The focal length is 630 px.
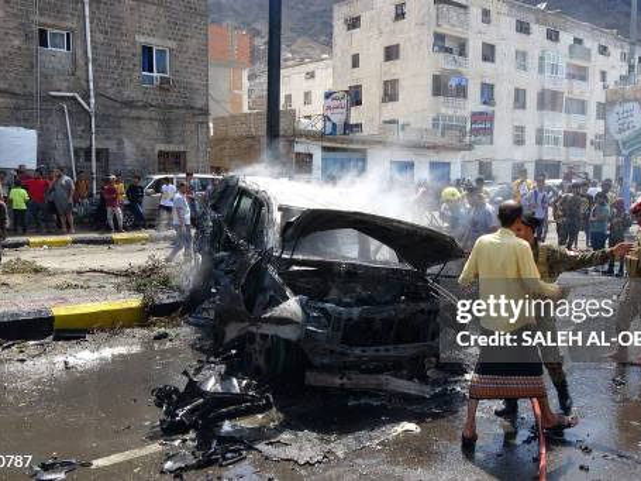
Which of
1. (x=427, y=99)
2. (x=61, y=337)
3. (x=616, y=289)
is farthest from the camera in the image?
(x=427, y=99)

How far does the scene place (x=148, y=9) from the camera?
69.3 feet

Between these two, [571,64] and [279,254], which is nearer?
[279,254]

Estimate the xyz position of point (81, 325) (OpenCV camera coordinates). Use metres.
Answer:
(-2.70, 0.96, 7.32)

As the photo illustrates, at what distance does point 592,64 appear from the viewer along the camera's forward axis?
5217 centimetres

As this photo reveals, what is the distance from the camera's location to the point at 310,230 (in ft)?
17.7

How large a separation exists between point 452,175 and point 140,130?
69.1ft

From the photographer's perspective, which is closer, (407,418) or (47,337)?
(407,418)

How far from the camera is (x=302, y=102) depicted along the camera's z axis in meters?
55.3

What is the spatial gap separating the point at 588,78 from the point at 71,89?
45682 mm

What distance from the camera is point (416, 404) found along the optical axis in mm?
5026

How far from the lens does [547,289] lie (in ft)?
13.0

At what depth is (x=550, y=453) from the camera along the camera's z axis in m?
4.12

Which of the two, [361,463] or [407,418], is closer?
[361,463]

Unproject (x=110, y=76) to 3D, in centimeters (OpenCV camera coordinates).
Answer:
(-662, -517, 2041)

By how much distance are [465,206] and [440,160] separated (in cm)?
2606

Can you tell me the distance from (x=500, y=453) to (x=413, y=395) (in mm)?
1086

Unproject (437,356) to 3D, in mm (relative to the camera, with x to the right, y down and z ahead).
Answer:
(1029, 1016, 5475)

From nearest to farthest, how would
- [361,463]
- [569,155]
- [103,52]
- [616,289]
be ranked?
[361,463] → [616,289] → [103,52] → [569,155]

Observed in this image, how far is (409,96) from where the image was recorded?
4216 centimetres

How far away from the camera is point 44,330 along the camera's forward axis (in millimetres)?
7074

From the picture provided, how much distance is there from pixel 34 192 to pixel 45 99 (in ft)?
13.2

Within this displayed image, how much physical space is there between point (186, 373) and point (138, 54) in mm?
18101
